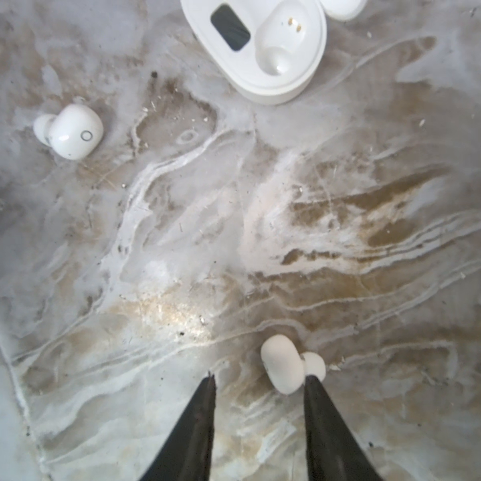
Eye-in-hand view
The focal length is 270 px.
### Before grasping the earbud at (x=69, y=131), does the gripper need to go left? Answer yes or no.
yes

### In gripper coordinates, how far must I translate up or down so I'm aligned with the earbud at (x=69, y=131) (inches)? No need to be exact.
3 in up

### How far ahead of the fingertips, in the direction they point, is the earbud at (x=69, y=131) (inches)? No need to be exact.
approximately 2 in

